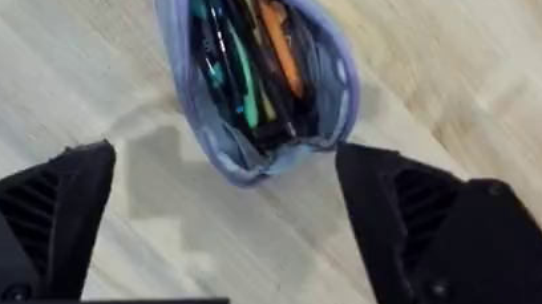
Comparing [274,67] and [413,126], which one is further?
[413,126]

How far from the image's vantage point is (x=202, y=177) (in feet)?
1.295

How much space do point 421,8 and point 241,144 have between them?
18.9 cm

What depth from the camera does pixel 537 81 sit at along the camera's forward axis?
0.428 metres

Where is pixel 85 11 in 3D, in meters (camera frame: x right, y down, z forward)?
(-0.144, -0.109, 0.360)

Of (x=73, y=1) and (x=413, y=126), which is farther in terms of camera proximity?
(x=413, y=126)

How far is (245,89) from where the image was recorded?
1.174 ft

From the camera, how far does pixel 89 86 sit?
0.369m

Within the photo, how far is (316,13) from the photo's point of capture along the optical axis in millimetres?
294

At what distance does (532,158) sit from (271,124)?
0.231 meters

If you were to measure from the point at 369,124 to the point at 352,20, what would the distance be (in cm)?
8.6

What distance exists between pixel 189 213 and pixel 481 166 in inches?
9.79

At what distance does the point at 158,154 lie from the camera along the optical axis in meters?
0.386

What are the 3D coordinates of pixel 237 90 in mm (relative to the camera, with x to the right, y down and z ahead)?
(-25, -45, 357)

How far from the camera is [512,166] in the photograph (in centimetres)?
43.6

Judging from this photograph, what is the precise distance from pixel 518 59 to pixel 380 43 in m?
0.119

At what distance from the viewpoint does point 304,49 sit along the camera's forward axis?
1.180 ft

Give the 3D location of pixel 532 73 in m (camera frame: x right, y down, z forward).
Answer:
(0.217, -0.066, 0.427)

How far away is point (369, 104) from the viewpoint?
408 mm

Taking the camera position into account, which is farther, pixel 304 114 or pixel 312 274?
pixel 312 274

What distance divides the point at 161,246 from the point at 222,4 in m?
0.200
